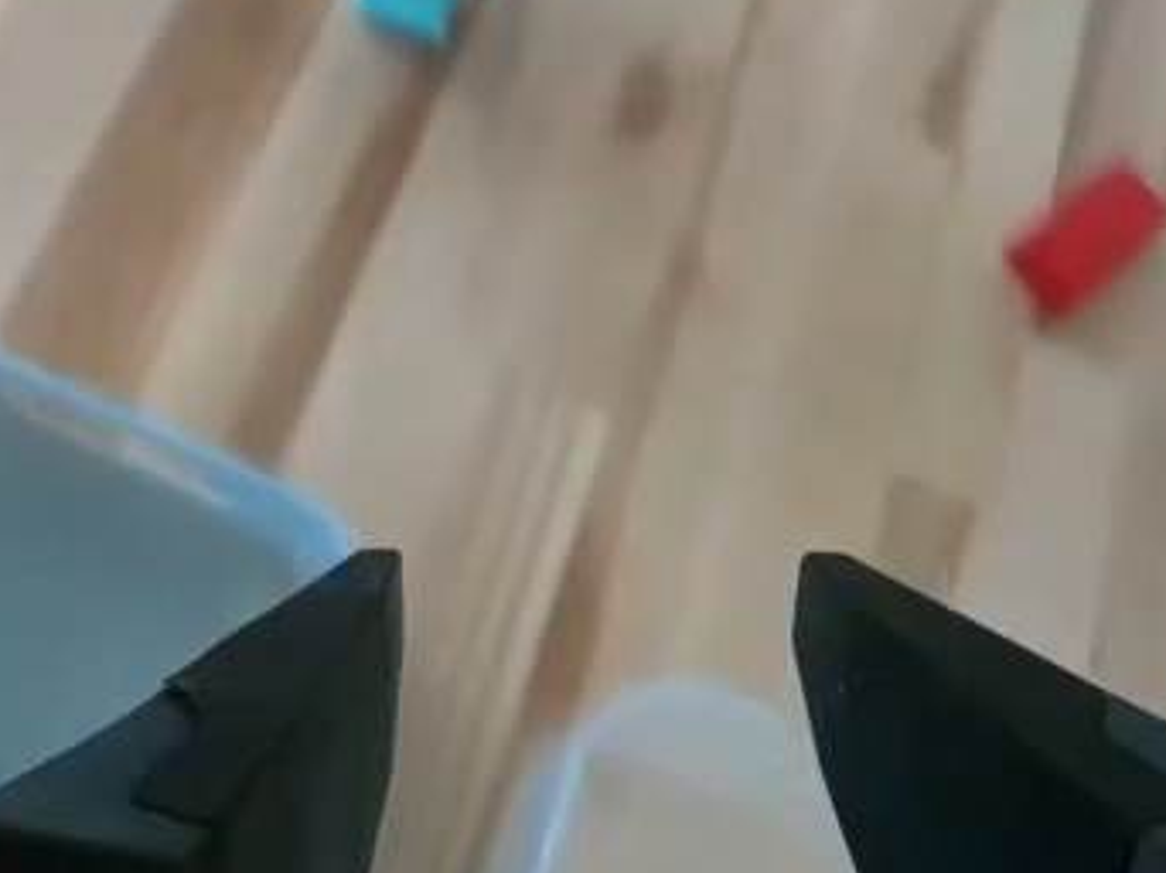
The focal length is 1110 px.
How far should the jaws open to grab the red block at pixel (1099, 230), in millimeters? Answer in JSON.
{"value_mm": 31}
What distance separates the red block at pixel (1099, 230) from the camera, in millimeters? Answer in JSON.
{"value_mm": 380}
